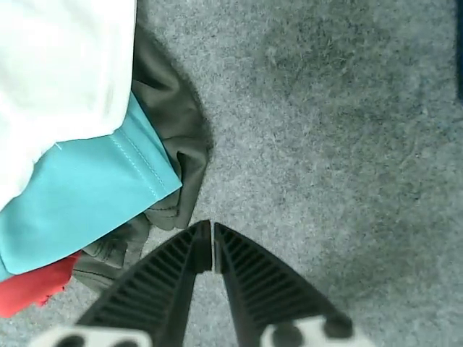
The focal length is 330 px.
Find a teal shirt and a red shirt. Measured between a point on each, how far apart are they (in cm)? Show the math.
Teal shirt: at (80, 196), depth ≈ 17.5 cm
Red shirt: at (29, 293), depth ≈ 18.0 cm
Gap in the image plane ≈ 6.2 cm
Depth gap = 18.0 - 17.5 = 0.5 cm
Total distance = sqrt(gap in the image plane^2 + depth gap^2) = sqrt(6.2^2 + 0.5^2) = 6.2 cm
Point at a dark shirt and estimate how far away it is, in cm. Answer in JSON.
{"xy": [174, 144], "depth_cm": 19.6}
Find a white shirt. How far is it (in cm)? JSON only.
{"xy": [58, 80], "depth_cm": 17.0}
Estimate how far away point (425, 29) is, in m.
0.21
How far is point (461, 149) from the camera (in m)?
0.22
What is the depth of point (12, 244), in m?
0.17
